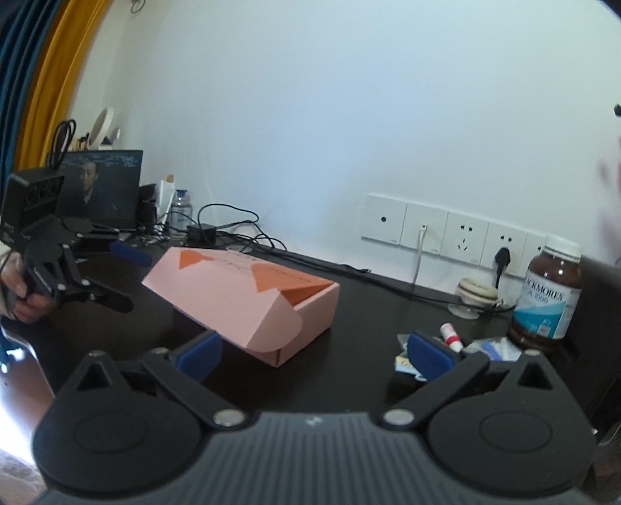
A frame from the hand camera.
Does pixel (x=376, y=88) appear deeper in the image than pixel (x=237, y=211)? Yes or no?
no
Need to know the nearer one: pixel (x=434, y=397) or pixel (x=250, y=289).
pixel (x=434, y=397)
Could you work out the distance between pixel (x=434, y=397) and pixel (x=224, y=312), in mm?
202 mm
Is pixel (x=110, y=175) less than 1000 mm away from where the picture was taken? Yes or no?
yes
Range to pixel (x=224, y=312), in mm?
235 mm
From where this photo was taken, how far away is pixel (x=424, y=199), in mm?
529 mm
